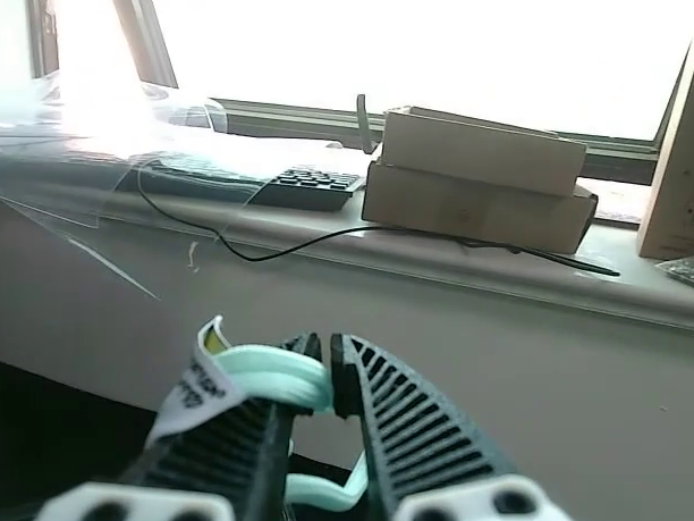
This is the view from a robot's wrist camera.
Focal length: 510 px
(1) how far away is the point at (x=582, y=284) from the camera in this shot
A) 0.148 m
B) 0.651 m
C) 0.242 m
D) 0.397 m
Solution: D
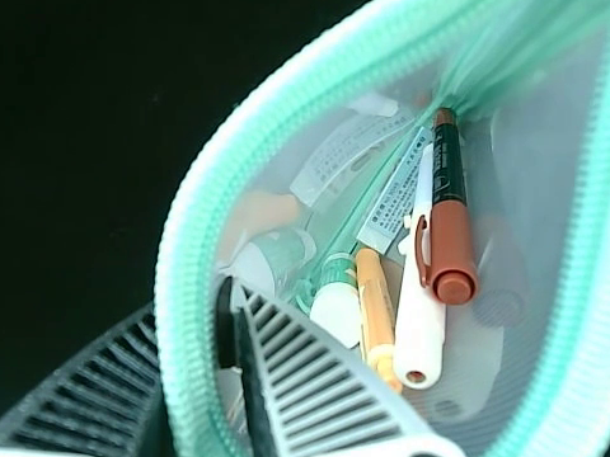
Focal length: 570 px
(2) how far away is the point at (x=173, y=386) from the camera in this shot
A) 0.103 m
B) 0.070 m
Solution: A
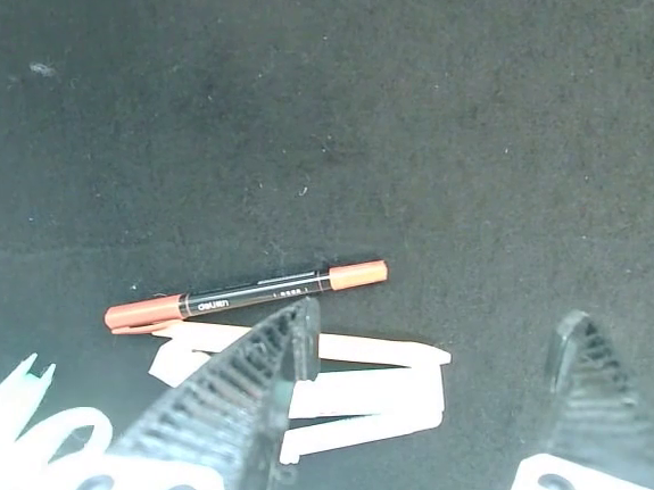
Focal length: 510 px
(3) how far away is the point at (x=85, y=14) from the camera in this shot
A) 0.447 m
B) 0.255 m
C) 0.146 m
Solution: B
